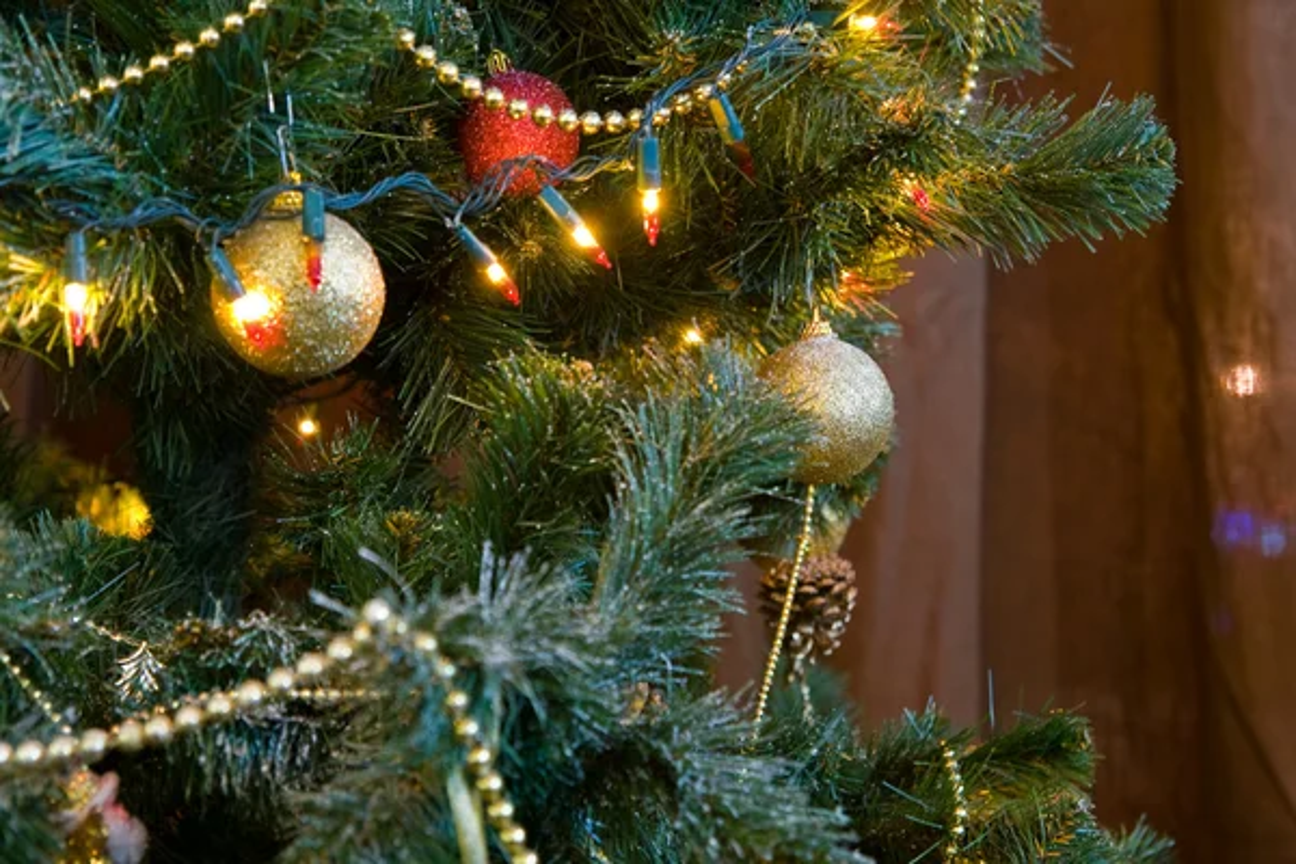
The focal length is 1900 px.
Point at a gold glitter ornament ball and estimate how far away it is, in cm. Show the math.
Position in the image: (292, 301)
Edge pixels: (212, 307), (383, 286)
Apparent size = sqrt((383 - 212)**2 + (307 - 286)**2) = 172 px
Actual size ~ 5.7 cm
Depth = focal length * actual size / apparent size = 1900 * 5.7 / 172 = 63.0 cm
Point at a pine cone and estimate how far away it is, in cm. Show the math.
Position in the image: (813, 605)
Edge pixels: (800, 664), (821, 556)
Apparent size = sqrt((821 - 800)**2 + (664 - 556)**2) = 110 px
Actual size ~ 5.3 cm
Depth = focal length * actual size / apparent size = 1900 * 5.3 / 110 = 91.5 cm
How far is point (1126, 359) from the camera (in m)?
1.081
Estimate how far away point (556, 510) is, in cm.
63.6
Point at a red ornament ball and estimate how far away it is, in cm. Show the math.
Position in the image: (517, 132)
Edge pixels: (465, 169), (564, 93)
Apparent size = sqrt((564 - 465)**2 + (169 - 93)**2) = 125 px
Actual size ~ 4.6 cm
Depth = focal length * actual size / apparent size = 1900 * 4.6 / 125 = 69.9 cm
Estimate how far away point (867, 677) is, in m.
1.207
